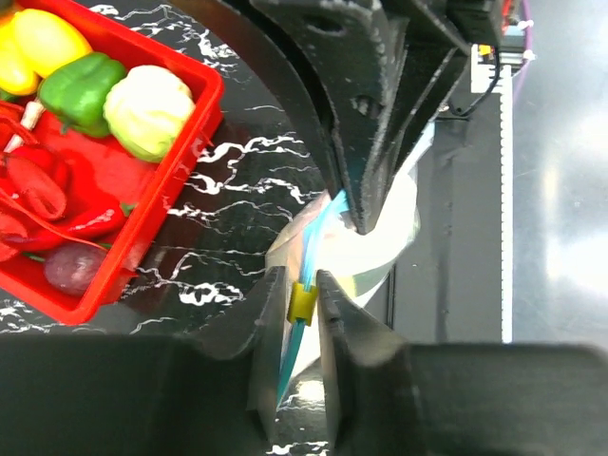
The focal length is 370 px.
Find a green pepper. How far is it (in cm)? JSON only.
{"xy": [72, 94], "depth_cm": 38.8}
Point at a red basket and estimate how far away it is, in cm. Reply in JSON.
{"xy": [100, 161], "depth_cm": 45.0}
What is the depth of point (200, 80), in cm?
38.4
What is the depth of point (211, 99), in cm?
37.5
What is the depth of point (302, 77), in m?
0.096
